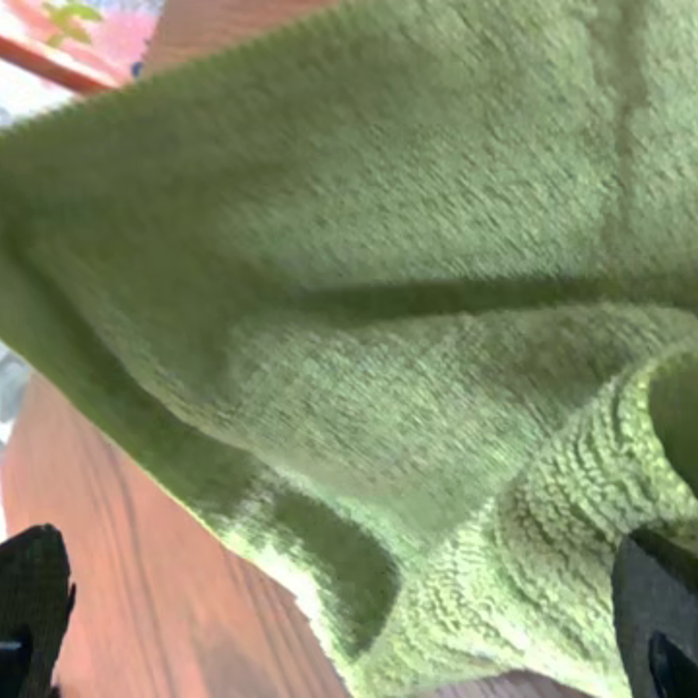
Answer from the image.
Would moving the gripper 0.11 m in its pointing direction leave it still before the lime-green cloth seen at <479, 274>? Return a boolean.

False

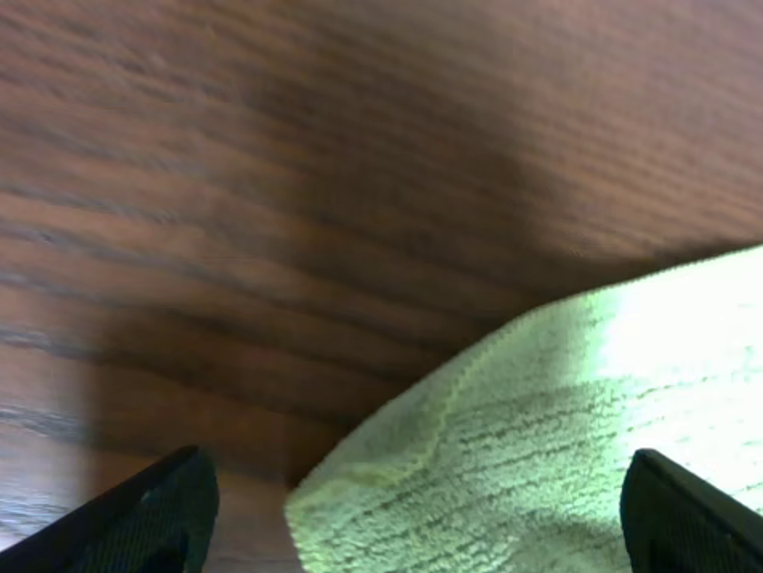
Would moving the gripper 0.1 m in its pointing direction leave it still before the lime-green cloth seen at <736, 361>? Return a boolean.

False

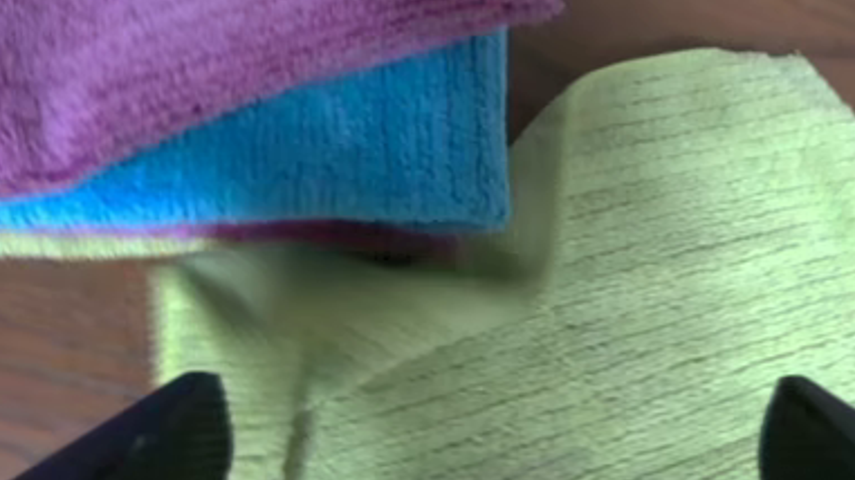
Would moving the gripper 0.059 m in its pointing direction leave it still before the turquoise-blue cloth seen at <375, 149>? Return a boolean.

True

